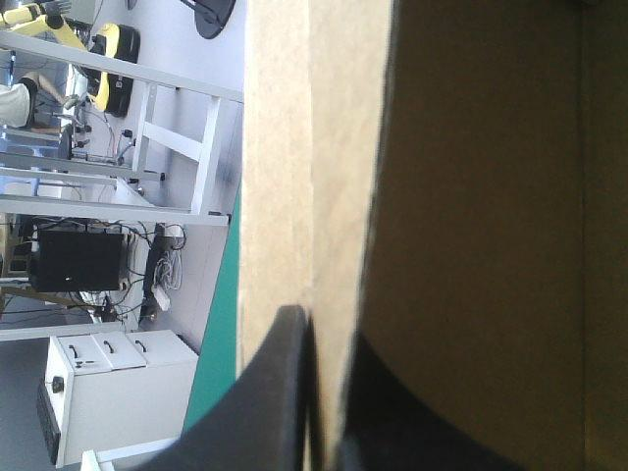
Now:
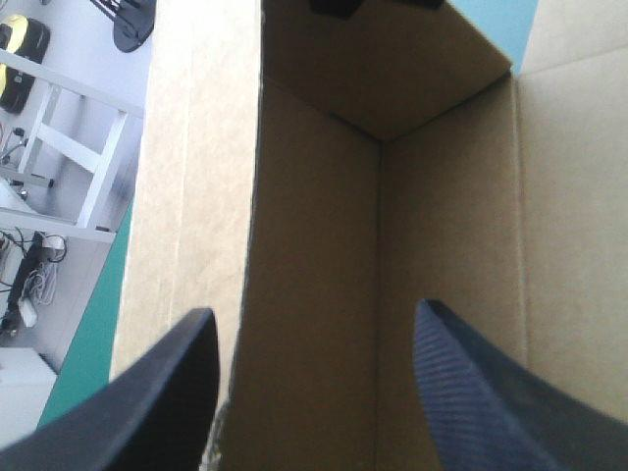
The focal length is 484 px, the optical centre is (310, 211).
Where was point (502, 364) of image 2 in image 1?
on the gripper
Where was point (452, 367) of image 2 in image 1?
on the gripper
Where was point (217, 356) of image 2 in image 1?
on the gripper
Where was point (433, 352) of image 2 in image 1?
on the gripper
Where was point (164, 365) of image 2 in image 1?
on the gripper
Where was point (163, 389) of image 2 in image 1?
on the gripper
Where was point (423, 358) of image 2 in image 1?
on the gripper
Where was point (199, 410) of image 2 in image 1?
on the gripper
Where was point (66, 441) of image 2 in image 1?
on the gripper
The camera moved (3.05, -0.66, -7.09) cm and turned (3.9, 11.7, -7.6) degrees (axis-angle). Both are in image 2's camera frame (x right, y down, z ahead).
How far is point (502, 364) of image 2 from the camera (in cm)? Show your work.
Match in image 1: it moves with the camera, so can't triangulate
Depth by eye ≈ 8.6 cm
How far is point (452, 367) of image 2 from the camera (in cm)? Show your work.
Match in image 1: it moves with the camera, so can't triangulate
Depth by eye ≈ 9.1 cm
